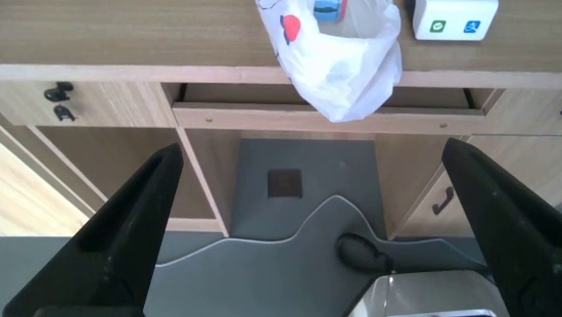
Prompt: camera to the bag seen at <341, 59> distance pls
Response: approximately 13.4 inches

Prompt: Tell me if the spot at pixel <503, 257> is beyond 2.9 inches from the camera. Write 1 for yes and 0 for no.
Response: 1

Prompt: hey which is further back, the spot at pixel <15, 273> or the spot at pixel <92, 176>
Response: the spot at pixel <15, 273>

